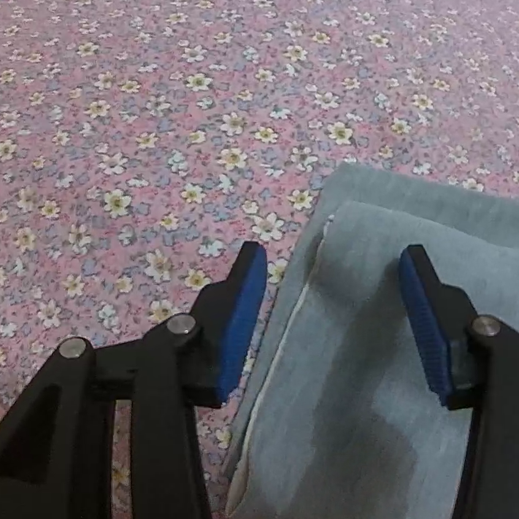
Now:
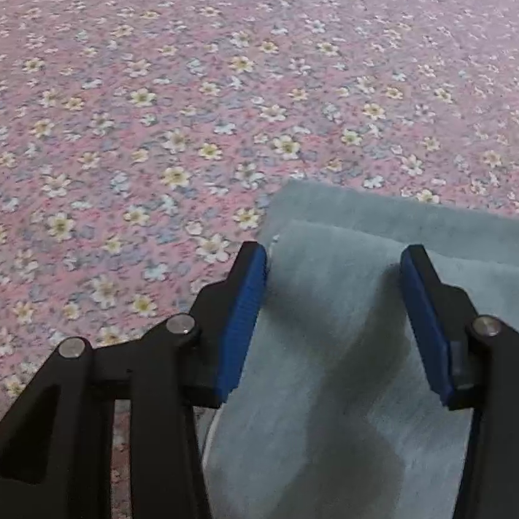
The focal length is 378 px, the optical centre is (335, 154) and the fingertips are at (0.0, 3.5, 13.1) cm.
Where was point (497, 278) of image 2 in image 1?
out of view
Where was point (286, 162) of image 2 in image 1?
[340, 147]
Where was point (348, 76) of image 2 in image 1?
[397, 68]
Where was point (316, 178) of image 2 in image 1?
[367, 164]
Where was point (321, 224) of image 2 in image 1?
[374, 206]
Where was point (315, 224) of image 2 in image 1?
[369, 205]
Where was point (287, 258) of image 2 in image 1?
[341, 237]
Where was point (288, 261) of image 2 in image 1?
[342, 241]
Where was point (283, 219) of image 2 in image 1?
[336, 201]
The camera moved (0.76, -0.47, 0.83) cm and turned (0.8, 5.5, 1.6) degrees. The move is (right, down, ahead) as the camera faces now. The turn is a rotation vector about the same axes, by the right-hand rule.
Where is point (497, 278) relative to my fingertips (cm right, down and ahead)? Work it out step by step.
Match in image 1: out of view, so can't triangulate
Depth ≈ 17.1 cm
Right of the camera ≈ 8.2 cm
Down from the camera ≈ 6.3 cm
From the fingertips = (right, down, depth) − fingertips = (8.2, 6.3, 17.1) − (0.0, 3.5, 13.1) = (8.2, 2.8, 4.0) cm
Between the fingers? no
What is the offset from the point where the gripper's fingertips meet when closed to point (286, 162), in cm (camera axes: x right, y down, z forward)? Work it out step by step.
Match in image 1: (340, 147)
Lens distortion: small
With the camera's turn undone = (340, 147) rotated by (-0.8, -5.5, -1.6) degrees = (304, 153)
Shift in x = 304 − 286 = 18 px
Pixels from centre = 304 − 335 = -31 px
Depth = (focal length × move right − pixels from centre × move ahead) / shift = (378 × 0.76 − (-31) × 0.83) / 18 = (287.28 − (-25.73)) / 18 = 313.01 / 18 = 17.4 cm
Right of the camera = (x − centre x) × depth / focal length = (286 − 335) × 17.4 / 378 = -2.3 cm
Down from the camera = (y − centre y) × depth / focal length = (162 − 154) × 17.4 / 378 = 0.4 cm
From the fingertips = (right, down, depth) − fingertips = (-2.3, 0.4, 17.4) − (0.0, 3.5, 13.1) = (-2.3, -3.1, 4.3) cm
Between the fingers? no
